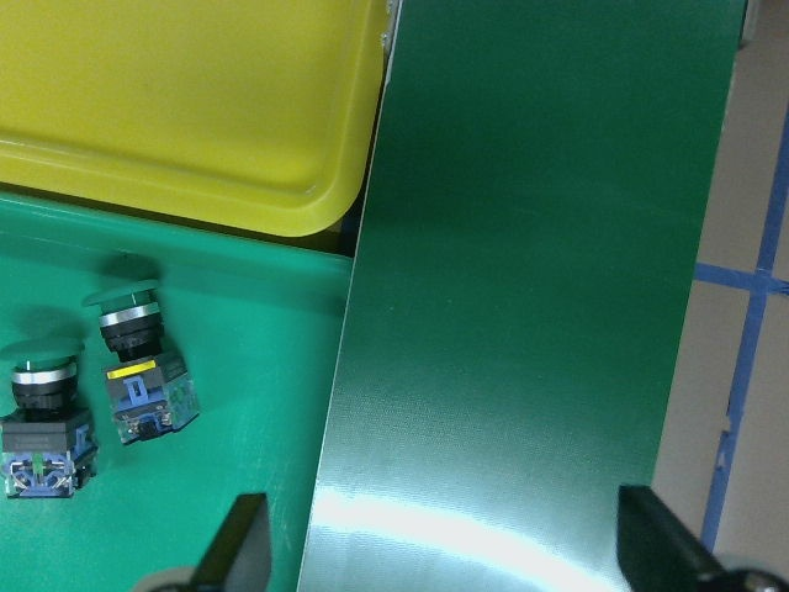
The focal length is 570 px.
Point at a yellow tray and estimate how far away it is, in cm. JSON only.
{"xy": [212, 111], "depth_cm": 30.9}
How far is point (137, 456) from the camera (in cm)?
31.7
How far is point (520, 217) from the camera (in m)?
0.250
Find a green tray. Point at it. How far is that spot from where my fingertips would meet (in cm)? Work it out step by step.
Where the fingertips would meet: pixel (439, 502), depth ≈ 16.0 cm
Green tray: pixel (253, 308), depth ≈ 31.4 cm
Forward = object depth - fingertip depth = 31.4 - 16.0 = 15.4 cm
Right of the fingertips ≈ -9.1 cm
Down from the fingertips ≈ -5.1 cm
Straight-line distance = √(forward² + right² + down²) = √(15.4² + (-9.1)² + (-5.1)²) = 18.6 cm
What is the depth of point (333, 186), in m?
0.286
